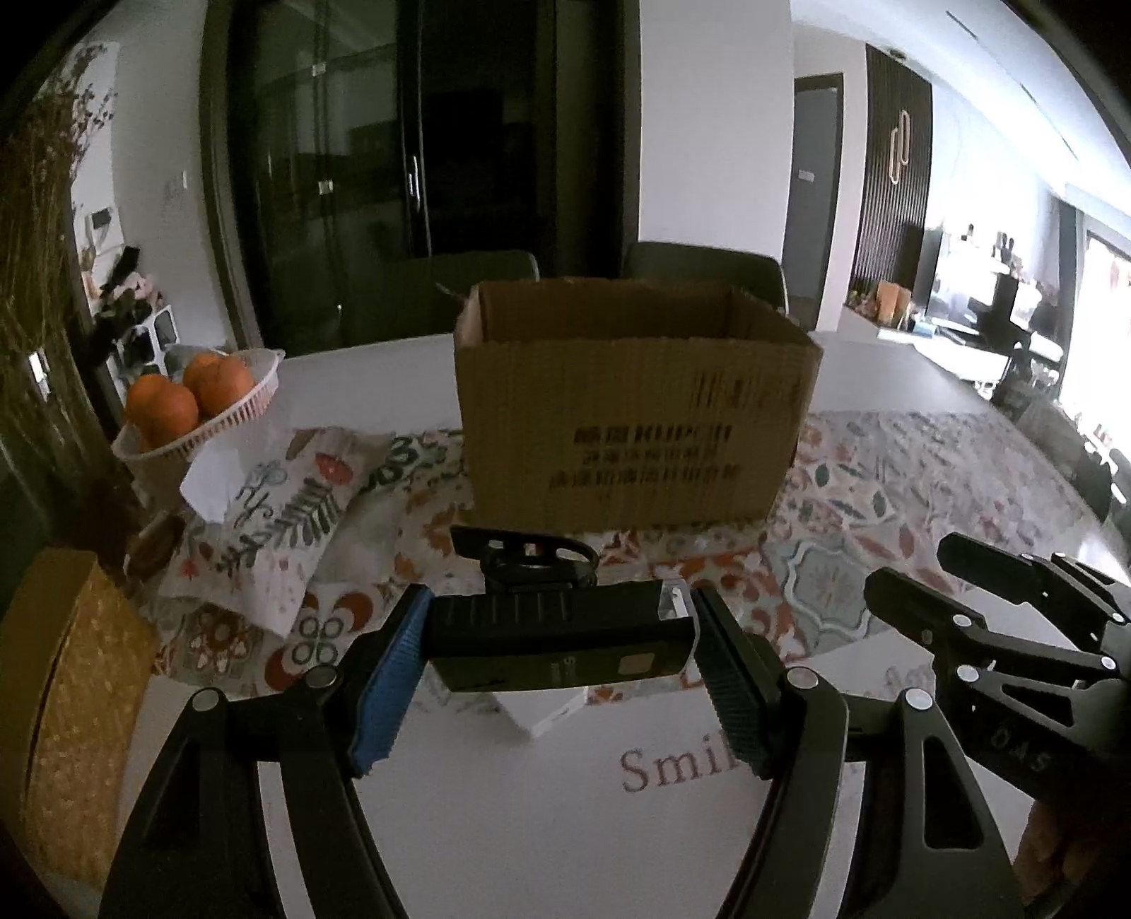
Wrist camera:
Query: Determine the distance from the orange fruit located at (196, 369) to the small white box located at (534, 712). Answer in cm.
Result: around 48.9cm
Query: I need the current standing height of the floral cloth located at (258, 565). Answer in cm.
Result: around 6.8cm
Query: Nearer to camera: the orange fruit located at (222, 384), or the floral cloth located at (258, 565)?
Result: the floral cloth
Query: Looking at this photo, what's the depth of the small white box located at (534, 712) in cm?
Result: around 19.7cm
